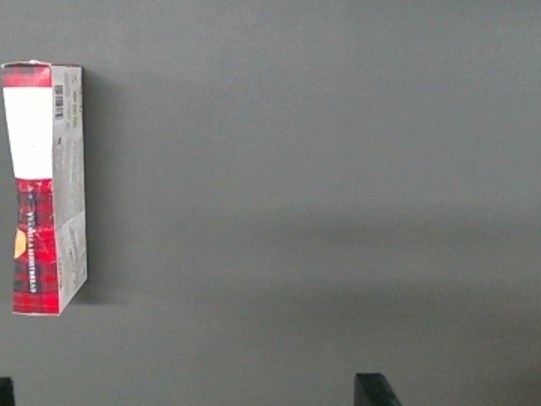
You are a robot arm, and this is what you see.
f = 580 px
Tell me the distance between the camera and pixel x=185, y=315. [centimetres] Roughly is fine. Just the number. 56
Estimate the camera's range to pixel x=406, y=135. [centimetres] Roughly is fine. Just the number. 54
For this image, determine the depth of pixel x=337, y=30. [centimetres] Roughly is fine. Just the number. 52
Is distance camera to pixel x=435, y=93 smaller than 100 cm? Yes or no? yes
